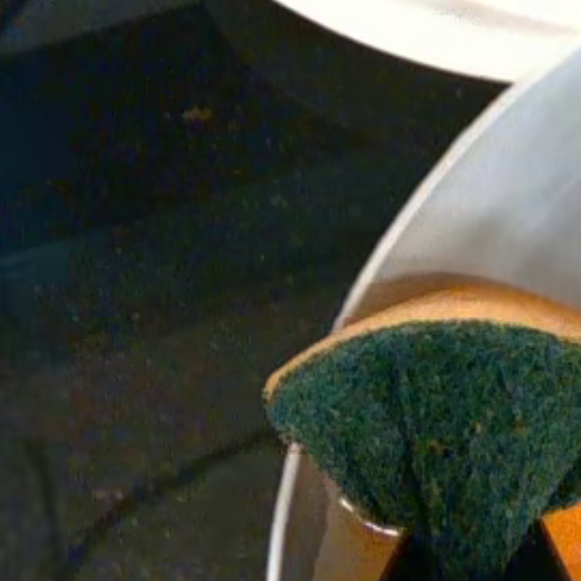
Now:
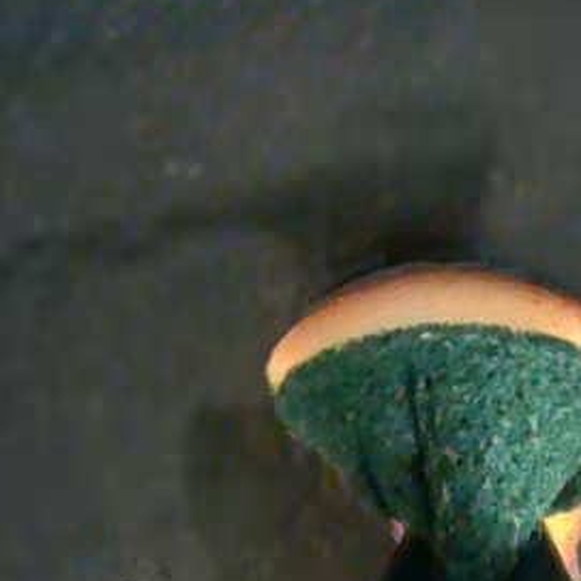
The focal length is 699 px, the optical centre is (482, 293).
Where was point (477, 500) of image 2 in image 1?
moved
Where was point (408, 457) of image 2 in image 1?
on the gripper
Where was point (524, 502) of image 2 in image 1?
moved
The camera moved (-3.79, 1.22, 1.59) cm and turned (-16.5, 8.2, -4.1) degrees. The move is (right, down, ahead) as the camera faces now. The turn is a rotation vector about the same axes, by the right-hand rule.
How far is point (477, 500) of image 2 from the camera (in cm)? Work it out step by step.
In image 1: it moved, so can't triangulate
Depth by eye ≈ 7.6 cm
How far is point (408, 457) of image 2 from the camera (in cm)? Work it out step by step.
In image 1: it moves with the camera, so can't triangulate
Depth by eye ≈ 7.8 cm
